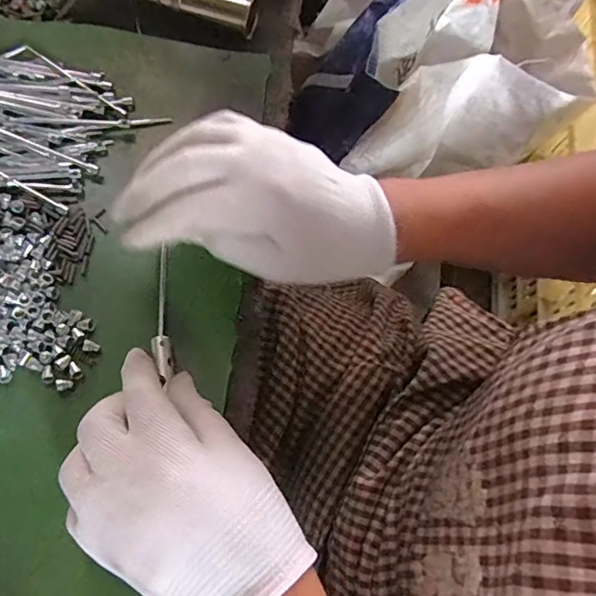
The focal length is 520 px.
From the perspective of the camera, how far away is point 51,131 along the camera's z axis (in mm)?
329

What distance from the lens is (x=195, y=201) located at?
252mm

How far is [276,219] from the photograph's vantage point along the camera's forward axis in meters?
0.256

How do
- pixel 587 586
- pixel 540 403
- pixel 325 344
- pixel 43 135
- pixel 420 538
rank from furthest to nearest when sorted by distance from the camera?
pixel 325 344, pixel 43 135, pixel 420 538, pixel 540 403, pixel 587 586

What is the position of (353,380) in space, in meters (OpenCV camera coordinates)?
(0.042, 0.067, 0.428)

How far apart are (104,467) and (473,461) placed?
180 mm

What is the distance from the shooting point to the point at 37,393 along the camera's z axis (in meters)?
0.281

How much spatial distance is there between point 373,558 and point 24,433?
23.7cm

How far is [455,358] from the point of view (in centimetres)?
40.6

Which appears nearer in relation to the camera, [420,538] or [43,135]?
[420,538]

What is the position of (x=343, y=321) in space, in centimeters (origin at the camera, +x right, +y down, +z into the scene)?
(3.7, 2.1, 46.5)

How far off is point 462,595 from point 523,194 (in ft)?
0.719

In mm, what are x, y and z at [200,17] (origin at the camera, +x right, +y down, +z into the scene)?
(-73, -206, 378)

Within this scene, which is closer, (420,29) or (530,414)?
(530,414)

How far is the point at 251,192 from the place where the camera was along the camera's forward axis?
0.810ft

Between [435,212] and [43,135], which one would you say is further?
[43,135]

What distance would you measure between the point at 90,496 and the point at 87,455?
1.9 centimetres

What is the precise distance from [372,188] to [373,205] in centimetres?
1.3

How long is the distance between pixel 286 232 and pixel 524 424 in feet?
0.455

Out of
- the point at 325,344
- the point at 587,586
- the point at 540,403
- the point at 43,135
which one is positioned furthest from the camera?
the point at 325,344

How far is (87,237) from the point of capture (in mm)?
316

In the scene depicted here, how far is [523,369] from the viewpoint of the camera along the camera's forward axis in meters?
0.271

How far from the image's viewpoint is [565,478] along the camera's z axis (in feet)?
0.721
